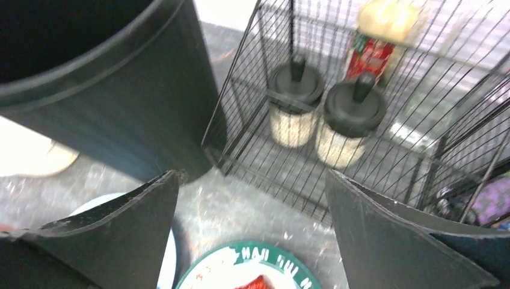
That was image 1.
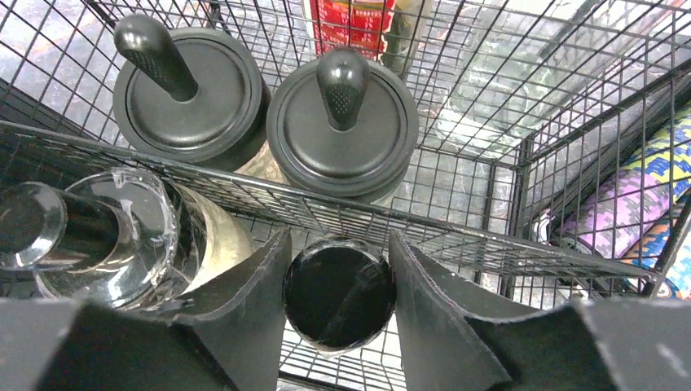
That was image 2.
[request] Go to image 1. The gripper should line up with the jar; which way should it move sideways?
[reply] Right.
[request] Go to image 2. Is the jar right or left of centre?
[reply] Left.
